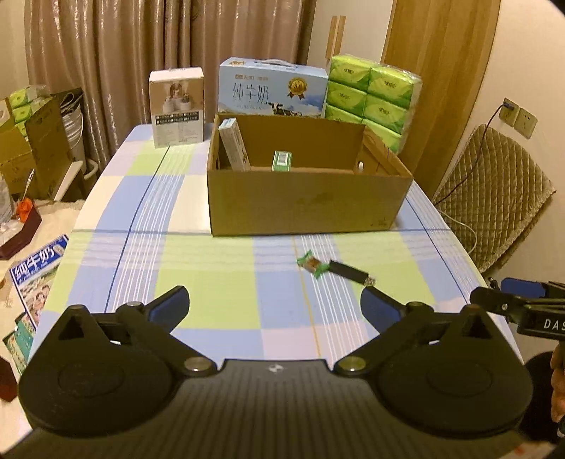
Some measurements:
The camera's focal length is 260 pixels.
### How far does the cardboard box at (303, 201) sit from the checked tablecloth at (212, 268)?
0.171 m

### Distance of the point at (164, 34) from the lens?
1.054 m

### Give an estimate of the distance between the blue milk case at (272, 88) and the black lighter at (349, 272).
0.471 m

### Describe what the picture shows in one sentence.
A black gripper faces a table with a pastel checked cloth, holding an open cardboard box, other boxes and packs at the back, and two small objects near the middle.

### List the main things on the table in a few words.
open cardboard box, product boxes, green packs, small green item, small black stick

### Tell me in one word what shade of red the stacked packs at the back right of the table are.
Green

### Range to the blue milk case at (272, 88)?
0.591 m

